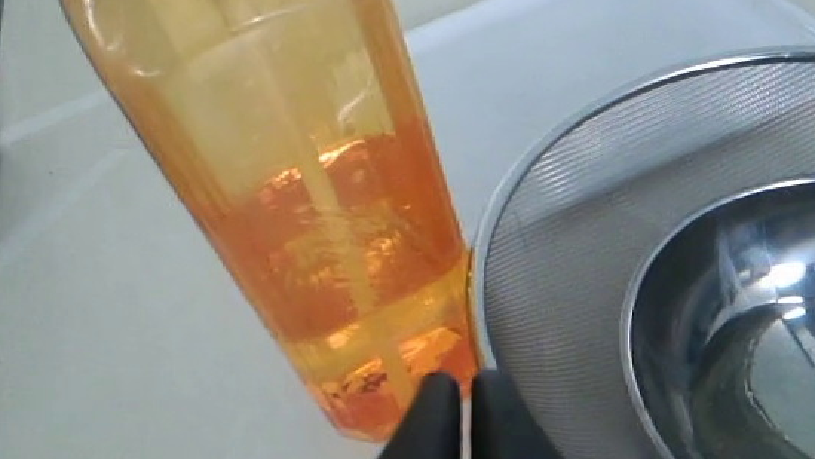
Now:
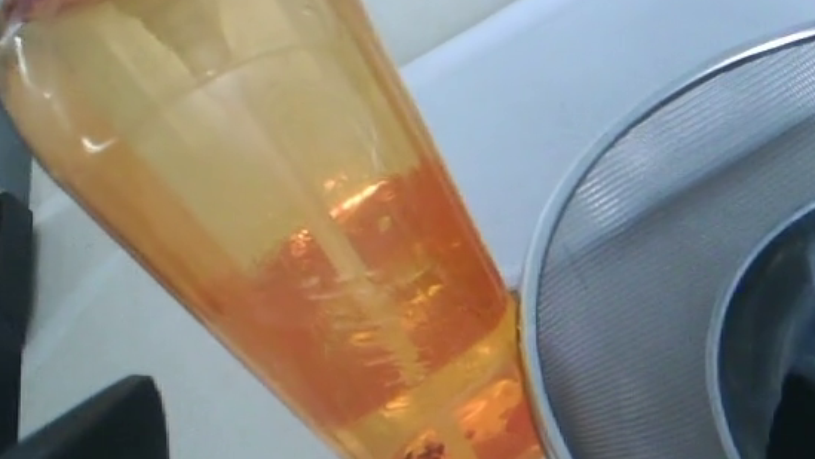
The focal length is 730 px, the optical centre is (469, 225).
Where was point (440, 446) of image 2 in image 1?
[383, 375]
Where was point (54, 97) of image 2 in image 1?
[114, 26]
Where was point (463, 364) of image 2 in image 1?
[416, 302]
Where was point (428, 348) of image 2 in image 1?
[384, 284]
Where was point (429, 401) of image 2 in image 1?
[382, 331]
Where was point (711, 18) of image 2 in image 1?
[667, 31]
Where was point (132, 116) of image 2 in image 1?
[177, 50]
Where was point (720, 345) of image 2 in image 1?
[632, 306]
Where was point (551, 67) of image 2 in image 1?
[519, 55]
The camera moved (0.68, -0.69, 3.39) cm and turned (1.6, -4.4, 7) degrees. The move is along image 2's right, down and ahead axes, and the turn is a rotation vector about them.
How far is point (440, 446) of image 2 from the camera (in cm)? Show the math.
In image 1: (383, 375)
Lens distortion: small
With the camera's turn undone = (383, 375) rotated by (-1.6, 4.4, -7) degrees = (459, 401)
Disparity in y = 401 − 446 = -45 px
Pixels from centre = 401 − 225 = 176 px
Depth = (focal length × move down − pixels from centre × move ahead) ÷ disparity = (730 × (-0.69) − 176 × 3.39) ÷ (-45) = (-503.7 − 596.64) ÷ (-45) = -1100.34 ÷ (-45) = 24.5 cm
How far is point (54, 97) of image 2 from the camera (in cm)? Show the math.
In image 1: (114, 26)
Lens distortion: small
With the camera's turn undone = (114, 26) rotated by (-1.6, 4.4, -7) degrees = (164, 94)
Disparity in x = 164 − 54 = 110 px
Pixels from centre = 164 − 469 = -305 px
Depth = (focal length × move right − pixels from centre × move ahead) ÷ disparity = (730 × 0.68 − (-305) × 3.39) ÷ 110 = (496.4 − (-1033.95)) ÷ 110 = 1530.35 ÷ 110 = 13.9 cm
